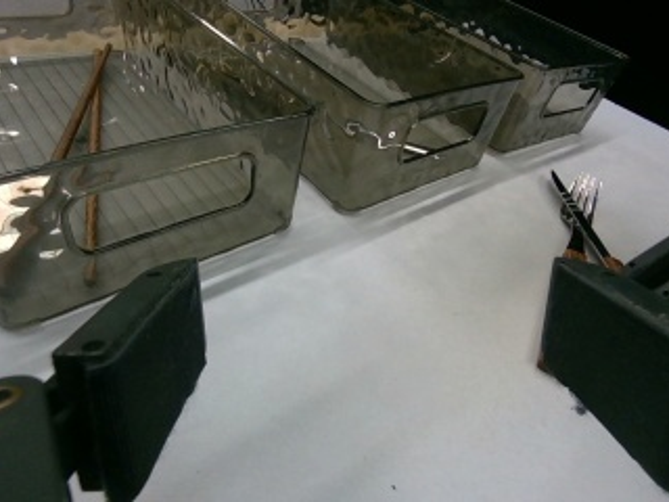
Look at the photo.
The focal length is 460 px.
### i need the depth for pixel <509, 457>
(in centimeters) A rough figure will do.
Approximately 19 centimeters.

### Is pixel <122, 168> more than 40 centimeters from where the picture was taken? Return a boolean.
false

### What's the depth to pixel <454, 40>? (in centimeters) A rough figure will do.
Pixel <454, 40> sits about 35 centimeters away.

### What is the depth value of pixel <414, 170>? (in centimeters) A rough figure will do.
The camera is 30 centimeters from pixel <414, 170>.

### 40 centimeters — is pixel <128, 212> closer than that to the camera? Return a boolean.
true

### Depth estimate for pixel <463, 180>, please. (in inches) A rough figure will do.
That's 14 inches.

